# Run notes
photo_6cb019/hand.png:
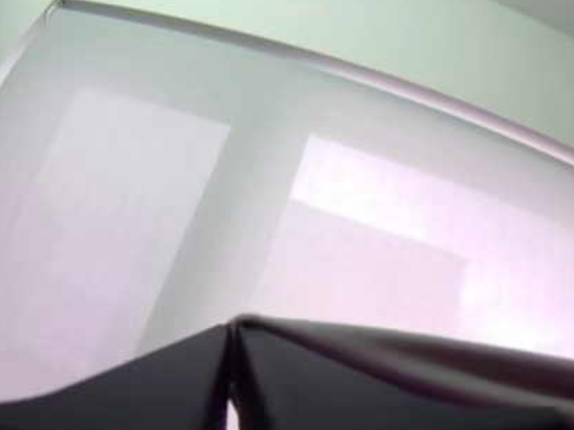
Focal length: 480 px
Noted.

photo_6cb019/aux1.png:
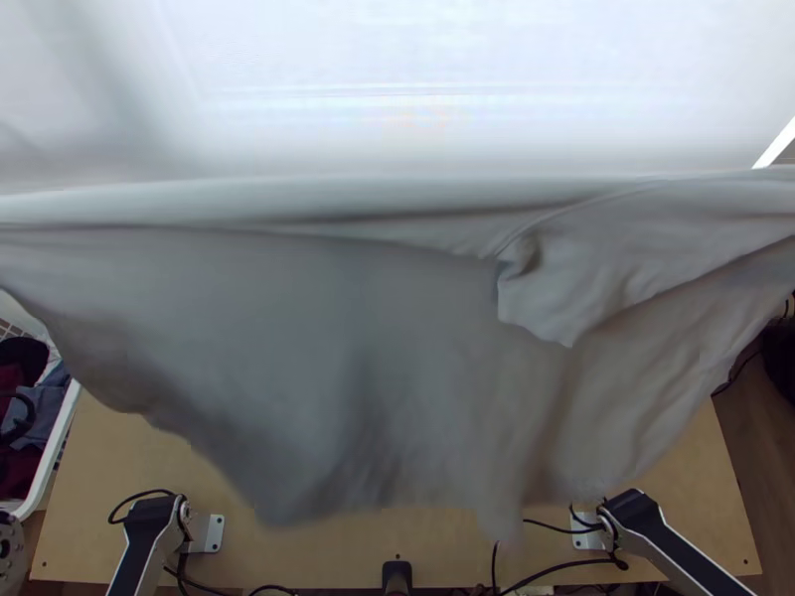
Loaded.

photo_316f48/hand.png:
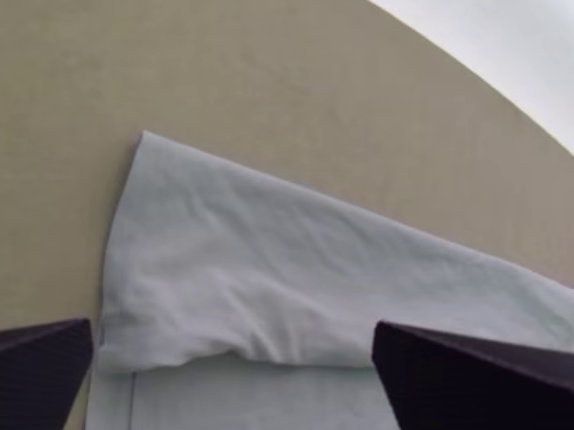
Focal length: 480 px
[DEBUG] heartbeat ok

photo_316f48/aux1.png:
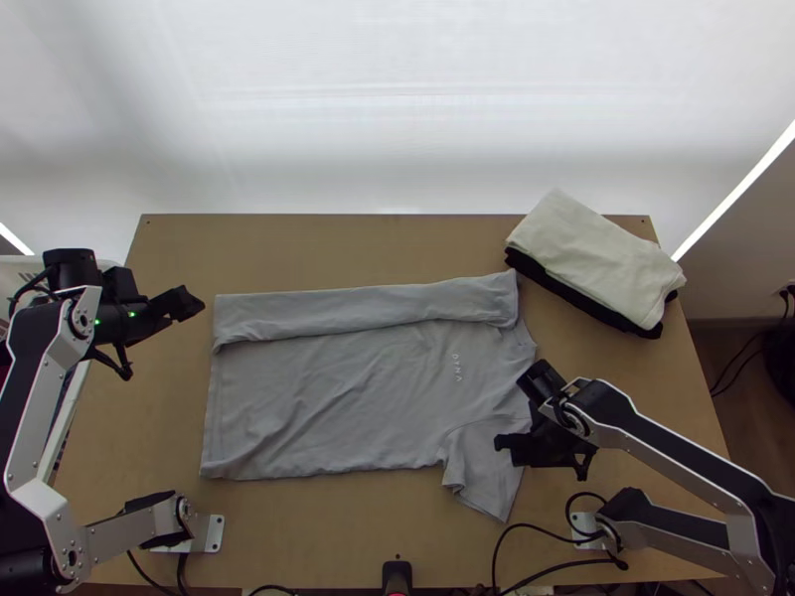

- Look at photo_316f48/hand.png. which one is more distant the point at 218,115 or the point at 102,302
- the point at 218,115
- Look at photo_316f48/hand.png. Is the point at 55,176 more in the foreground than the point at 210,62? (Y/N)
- Y
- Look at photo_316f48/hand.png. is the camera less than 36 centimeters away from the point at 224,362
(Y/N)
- Y
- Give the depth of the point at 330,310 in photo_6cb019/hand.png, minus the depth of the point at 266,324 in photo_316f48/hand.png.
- 43 centimeters
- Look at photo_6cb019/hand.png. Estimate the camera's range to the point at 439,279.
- ~74 centimeters
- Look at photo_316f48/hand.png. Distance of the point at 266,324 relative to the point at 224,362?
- ~3 centimeters
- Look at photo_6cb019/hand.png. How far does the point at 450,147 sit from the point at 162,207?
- ~53 centimeters
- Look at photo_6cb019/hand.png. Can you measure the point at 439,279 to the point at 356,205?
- ~18 centimeters
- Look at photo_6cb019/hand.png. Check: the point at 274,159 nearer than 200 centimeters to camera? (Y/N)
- Y
